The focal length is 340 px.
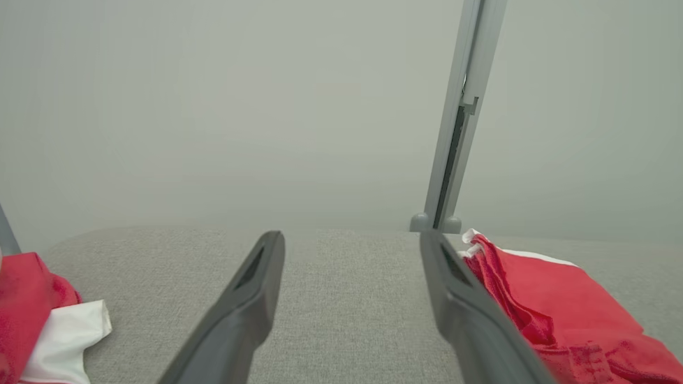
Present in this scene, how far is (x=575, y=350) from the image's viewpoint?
0.185 metres

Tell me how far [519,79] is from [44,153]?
0.976 meters

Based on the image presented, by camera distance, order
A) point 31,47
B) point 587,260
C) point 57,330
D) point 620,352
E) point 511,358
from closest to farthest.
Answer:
1. point 511,358
2. point 620,352
3. point 57,330
4. point 587,260
5. point 31,47

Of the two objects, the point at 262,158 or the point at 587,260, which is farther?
the point at 262,158

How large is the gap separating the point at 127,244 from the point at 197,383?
41.8cm

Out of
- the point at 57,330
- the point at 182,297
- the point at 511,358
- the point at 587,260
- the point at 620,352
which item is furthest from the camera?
the point at 587,260

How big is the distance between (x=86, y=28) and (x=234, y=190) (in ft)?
1.265

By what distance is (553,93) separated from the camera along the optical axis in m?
0.665

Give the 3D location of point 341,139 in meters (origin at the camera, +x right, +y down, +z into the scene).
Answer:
(0.002, -0.108, 0.721)

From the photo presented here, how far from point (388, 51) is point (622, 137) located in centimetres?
53.4

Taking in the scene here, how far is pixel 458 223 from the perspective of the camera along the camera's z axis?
786mm

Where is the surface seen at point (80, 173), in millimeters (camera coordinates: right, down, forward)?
(-555, -39, 749)

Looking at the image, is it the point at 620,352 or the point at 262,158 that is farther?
the point at 262,158

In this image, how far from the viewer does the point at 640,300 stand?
32.9 centimetres

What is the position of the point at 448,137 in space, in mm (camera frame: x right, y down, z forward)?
(228, -116, 721)

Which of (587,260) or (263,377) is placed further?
(587,260)

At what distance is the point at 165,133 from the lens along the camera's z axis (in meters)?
0.715

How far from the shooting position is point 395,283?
340 mm

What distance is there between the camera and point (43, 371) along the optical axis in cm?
21.6

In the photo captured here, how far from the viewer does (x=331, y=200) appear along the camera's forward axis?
77.7cm

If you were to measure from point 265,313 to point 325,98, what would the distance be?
642 mm

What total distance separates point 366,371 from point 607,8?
29.59 inches

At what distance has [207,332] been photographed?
7.0 cm
